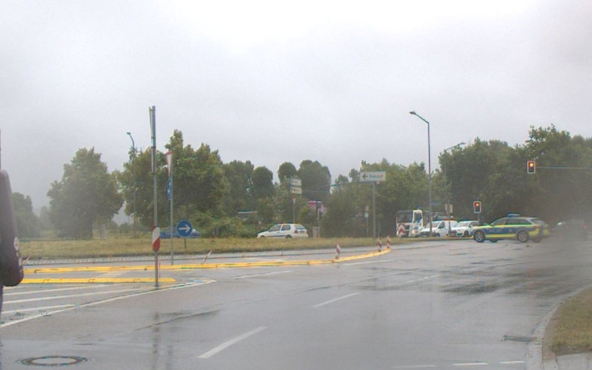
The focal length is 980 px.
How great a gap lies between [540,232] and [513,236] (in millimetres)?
1807

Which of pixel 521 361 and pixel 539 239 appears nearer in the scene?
pixel 521 361

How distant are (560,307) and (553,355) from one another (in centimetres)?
428

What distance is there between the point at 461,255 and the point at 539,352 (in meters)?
22.3

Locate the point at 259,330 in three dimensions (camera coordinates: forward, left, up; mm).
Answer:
(13098, 482, -1867)

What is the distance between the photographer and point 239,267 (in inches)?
1112

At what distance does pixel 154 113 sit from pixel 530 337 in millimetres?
11140

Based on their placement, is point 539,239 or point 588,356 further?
point 539,239

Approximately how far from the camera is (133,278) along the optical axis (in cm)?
2222

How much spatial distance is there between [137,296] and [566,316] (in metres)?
8.29

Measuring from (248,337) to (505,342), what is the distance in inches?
129

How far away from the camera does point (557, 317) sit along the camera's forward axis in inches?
536

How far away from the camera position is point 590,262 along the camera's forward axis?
29.5 ft

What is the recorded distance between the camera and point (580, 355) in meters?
11.1

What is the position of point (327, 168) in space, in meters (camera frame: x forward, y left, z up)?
(46.00, -1.47, 0.73)

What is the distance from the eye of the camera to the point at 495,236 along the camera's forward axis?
2291 inches

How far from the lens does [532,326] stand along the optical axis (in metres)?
13.8

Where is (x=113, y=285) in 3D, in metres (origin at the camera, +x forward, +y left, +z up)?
(21.52, 3.98, -2.11)

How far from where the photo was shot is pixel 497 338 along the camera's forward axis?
41.1 feet

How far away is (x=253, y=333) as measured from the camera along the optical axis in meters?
12.8
